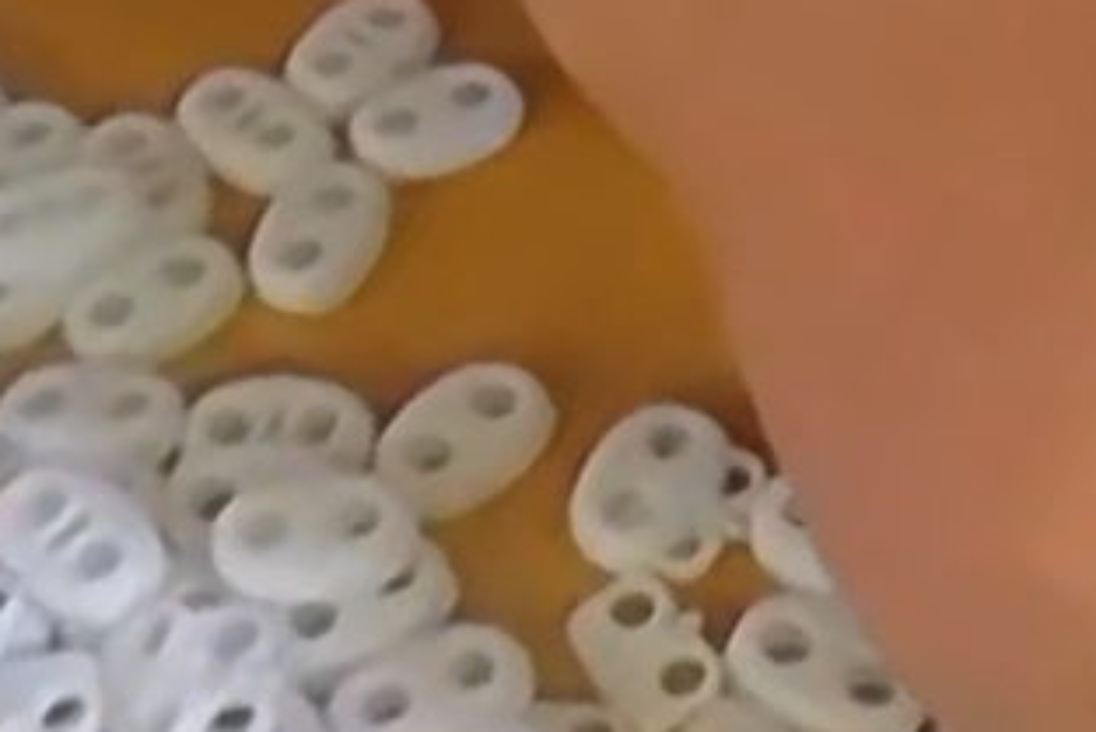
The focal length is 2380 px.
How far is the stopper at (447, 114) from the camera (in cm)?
30.5
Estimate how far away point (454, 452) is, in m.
0.27
